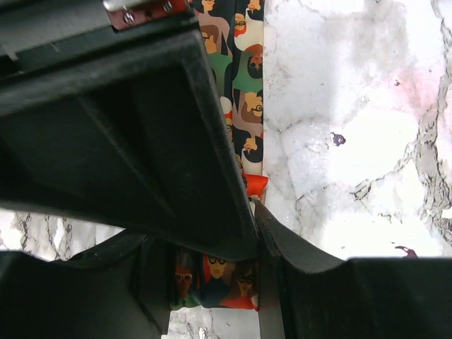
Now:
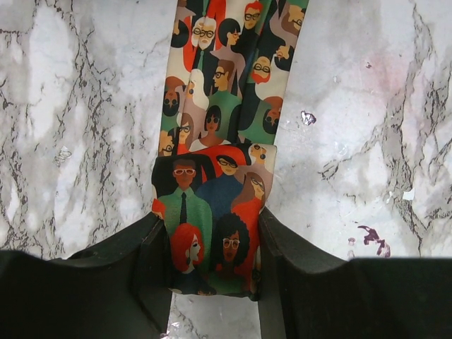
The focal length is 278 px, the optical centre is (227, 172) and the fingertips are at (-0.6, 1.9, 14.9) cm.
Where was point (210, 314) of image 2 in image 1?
out of view
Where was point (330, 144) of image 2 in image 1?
[362, 164]
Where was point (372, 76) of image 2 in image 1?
[401, 93]
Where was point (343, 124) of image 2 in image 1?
[374, 143]
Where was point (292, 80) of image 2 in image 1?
[319, 103]
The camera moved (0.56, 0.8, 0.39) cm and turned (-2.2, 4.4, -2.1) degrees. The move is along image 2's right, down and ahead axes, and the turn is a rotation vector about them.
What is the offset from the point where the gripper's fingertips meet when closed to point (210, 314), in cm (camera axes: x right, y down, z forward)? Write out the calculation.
Match in image 1: out of view, so can't triangulate
Depth ≈ 15.6 cm
Right of the camera = (x - centre x) × depth / focal length = (210 - 227) × 15.6 / 278 = -1.0 cm
Down from the camera = (y - centre y) × depth / focal length = (314 - 172) × 15.6 / 278 = 8.0 cm
Offset = (right, down, depth) - fingertips = (-1.0, 8.0, 15.6) - (-0.6, 1.9, 14.9) = (-0.4, 6.1, 0.7) cm
If I closed now, would that point be between the fingertips? no
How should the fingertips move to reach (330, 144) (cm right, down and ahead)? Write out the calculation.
Match in image 1: (362, 164)
Lens distortion: small
Corrected for the turn = (362, 164) rotated by (2.2, -4.4, 2.1) degrees = (337, 158)
Shift in y = 158 - 144 = 14 px
Pixels from centre = 158 - 172 = -14 px
Depth = (focal length × move down - pixels from centre × move ahead) / shift = (278 × 0.8 - (-14) × 0.39) / 14 = (222.4 - (-5.46)) / 14 = 227.86 / 14 = 16.3 cm
Right of the camera = (x - centre x) × depth / focal length = (330 - 227) × 16.3 / 278 = 6.0 cm
Down from the camera = (y - centre y) × depth / focal length = (144 - 172) × 16.3 / 278 = -1.6 cm
Offset = (right, down, depth) - fingertips = (6.0, -1.6, 16.3) - (-0.6, 1.9, 14.9) = (6.6, -3.5, 1.4) cm
If I closed now, would that point be between the fingertips? no
